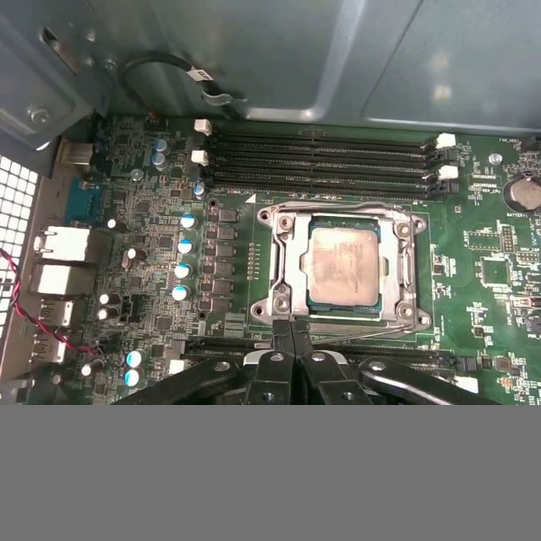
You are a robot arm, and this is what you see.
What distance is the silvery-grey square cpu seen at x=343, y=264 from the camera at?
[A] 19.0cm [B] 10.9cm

A

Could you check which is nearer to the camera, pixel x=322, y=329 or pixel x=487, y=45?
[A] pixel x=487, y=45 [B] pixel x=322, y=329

A

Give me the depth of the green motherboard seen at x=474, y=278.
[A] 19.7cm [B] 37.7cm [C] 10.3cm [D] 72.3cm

A

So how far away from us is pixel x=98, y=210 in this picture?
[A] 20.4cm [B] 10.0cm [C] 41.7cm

A

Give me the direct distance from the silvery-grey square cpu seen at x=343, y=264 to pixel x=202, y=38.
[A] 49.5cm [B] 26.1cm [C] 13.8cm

C

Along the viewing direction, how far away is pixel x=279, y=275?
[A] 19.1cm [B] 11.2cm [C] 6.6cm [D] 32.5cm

A

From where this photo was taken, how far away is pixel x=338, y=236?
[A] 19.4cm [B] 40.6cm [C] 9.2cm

A

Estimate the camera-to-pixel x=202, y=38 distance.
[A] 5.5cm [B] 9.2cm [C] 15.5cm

C

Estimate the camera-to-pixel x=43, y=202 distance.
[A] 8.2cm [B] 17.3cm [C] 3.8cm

B

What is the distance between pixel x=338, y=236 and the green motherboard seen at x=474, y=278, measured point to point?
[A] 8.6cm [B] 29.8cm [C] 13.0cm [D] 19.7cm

A

